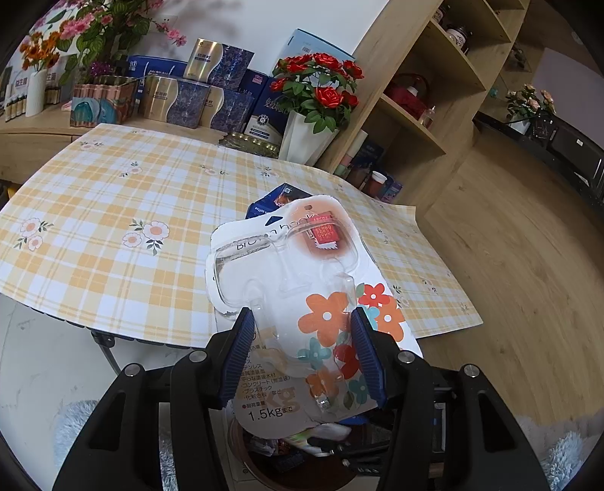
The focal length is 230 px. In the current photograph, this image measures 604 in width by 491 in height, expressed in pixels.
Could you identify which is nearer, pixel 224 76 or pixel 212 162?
pixel 212 162

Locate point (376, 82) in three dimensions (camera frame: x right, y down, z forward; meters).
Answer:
(0.240, -0.529, 0.597)

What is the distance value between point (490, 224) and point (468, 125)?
1.380 ft

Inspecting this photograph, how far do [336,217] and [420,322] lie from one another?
0.383 meters

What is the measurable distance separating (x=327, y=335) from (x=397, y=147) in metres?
1.173

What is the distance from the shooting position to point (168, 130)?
606 mm

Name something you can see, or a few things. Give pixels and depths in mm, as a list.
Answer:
- flowered hook package (303, 303): 121 mm
- checked desk (113, 212): 254 mm

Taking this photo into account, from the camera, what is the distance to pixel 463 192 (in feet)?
2.656

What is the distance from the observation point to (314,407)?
99 millimetres

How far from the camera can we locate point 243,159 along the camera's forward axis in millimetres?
579

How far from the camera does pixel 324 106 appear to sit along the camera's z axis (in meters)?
0.551

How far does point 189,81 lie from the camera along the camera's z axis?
0.578m

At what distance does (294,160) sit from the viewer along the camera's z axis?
2.435ft

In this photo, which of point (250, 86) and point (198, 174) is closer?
point (198, 174)

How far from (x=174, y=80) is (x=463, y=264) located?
4.124 feet

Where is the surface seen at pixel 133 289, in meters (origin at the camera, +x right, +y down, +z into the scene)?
(-0.183, 0.046, 0.202)

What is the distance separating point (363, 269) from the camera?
0.134 m

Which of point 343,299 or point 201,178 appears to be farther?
point 201,178
